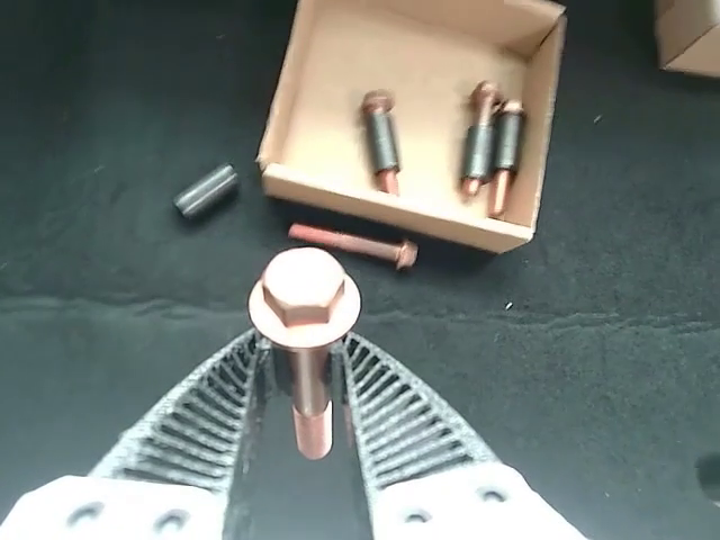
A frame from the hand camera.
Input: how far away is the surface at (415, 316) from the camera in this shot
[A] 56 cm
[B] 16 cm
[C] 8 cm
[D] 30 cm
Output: [D] 30 cm
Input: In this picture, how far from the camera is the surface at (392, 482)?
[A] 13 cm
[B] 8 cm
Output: [B] 8 cm
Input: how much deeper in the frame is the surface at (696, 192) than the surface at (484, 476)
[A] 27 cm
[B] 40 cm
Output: [A] 27 cm
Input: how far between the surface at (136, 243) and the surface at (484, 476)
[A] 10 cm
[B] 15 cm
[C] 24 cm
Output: [C] 24 cm
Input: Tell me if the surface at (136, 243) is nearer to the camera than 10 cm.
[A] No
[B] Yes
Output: [A] No
